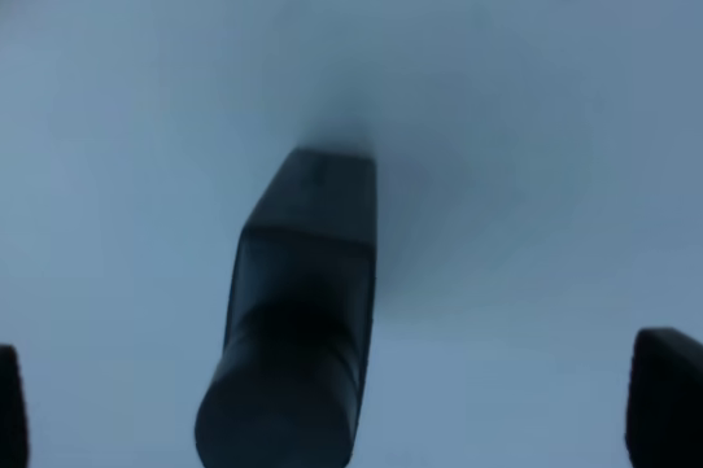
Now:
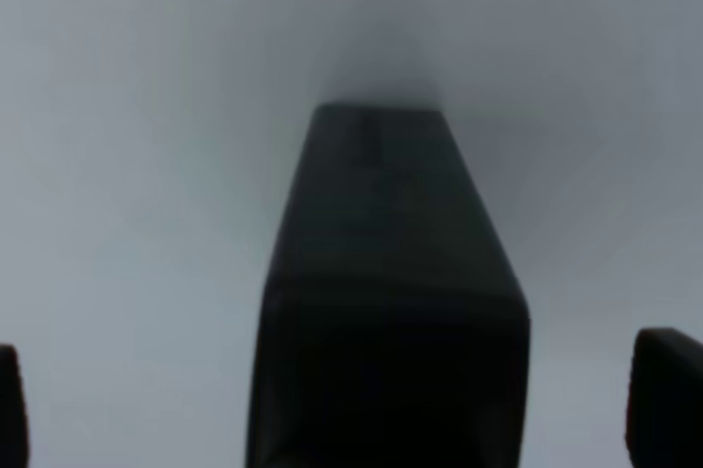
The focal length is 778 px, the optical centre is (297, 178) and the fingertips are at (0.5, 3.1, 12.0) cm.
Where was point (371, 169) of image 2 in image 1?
[309, 185]
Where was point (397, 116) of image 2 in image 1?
[342, 159]
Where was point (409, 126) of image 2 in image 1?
[346, 165]
